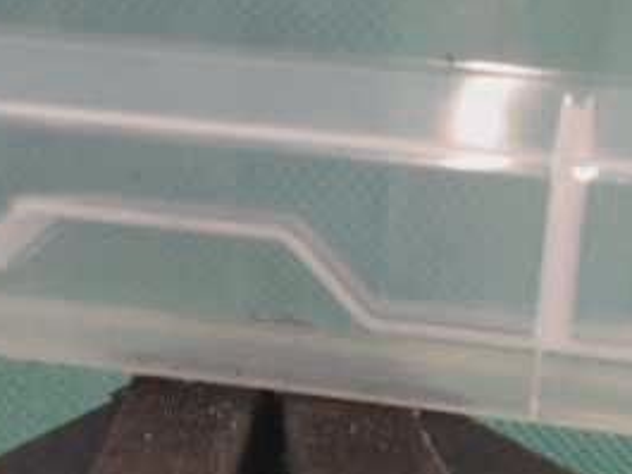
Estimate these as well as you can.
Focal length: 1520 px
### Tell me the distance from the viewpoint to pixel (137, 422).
11.1 centimetres

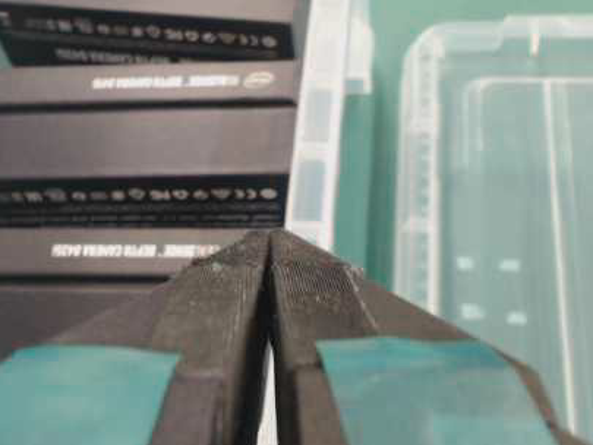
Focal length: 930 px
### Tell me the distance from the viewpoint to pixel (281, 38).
40.2 centimetres

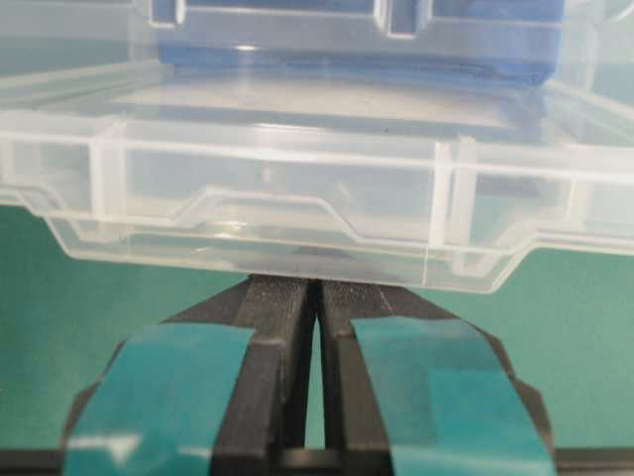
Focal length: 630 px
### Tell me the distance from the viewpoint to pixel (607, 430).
30.4 centimetres

